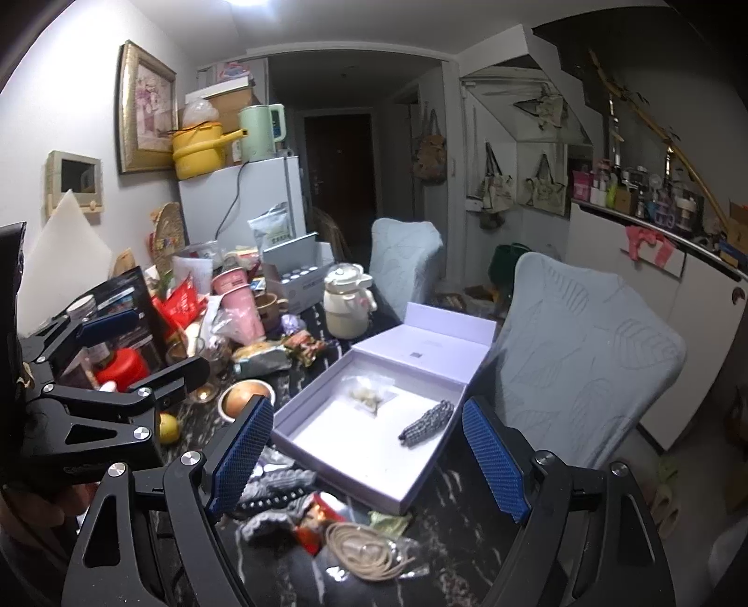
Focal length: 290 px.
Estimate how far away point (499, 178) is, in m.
1.806
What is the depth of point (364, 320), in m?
0.646
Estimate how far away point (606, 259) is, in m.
1.095
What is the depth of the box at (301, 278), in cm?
83.6
